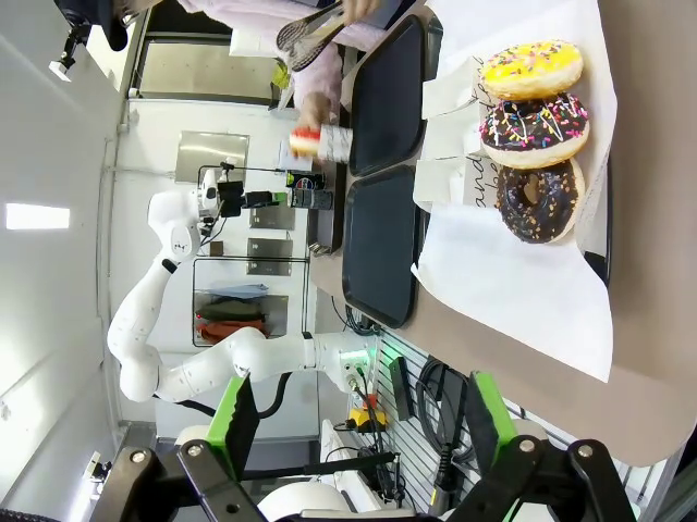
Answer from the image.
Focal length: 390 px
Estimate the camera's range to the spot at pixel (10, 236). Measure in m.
1.36 metres, roughly.

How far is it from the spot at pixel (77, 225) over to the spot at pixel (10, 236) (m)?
Roughly 0.77 metres in a straight line.

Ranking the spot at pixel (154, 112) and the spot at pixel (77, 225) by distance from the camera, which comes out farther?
The spot at pixel (154, 112) is deeper.

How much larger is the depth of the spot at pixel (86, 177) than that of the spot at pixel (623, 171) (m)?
About 1.90 metres further away.

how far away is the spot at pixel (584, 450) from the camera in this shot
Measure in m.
Roughly 0.09 metres from the viewpoint.

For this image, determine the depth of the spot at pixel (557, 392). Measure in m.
I'd estimate 0.32 metres.

